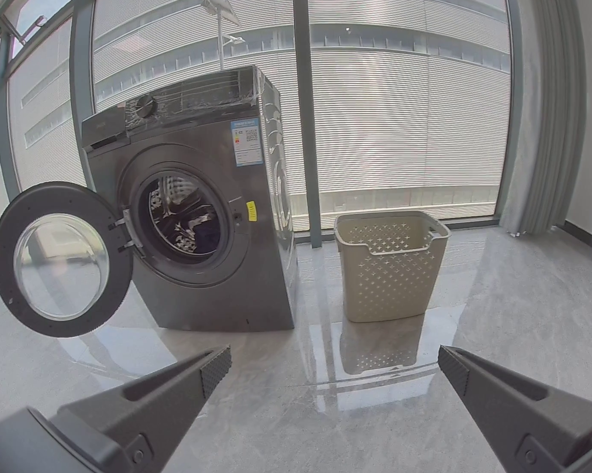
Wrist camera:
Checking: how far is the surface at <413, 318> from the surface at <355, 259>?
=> About 37.9 cm.
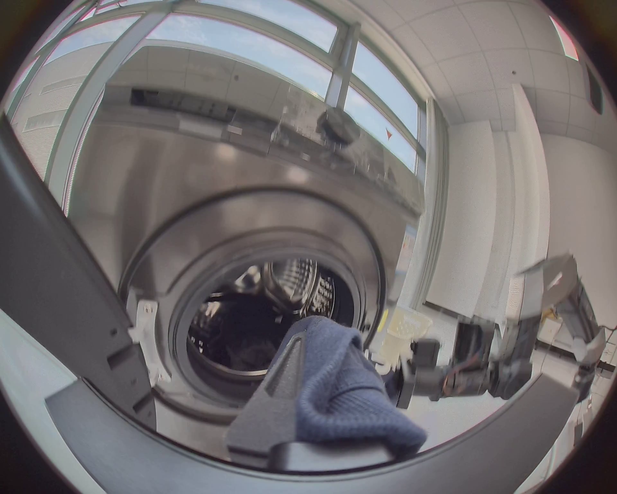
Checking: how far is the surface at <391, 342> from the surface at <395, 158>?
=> About 60.3 cm.
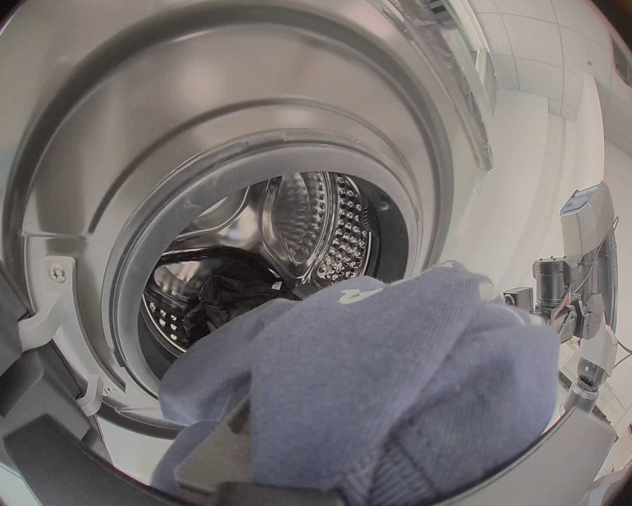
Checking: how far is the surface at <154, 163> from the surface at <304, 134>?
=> About 7.1 cm.
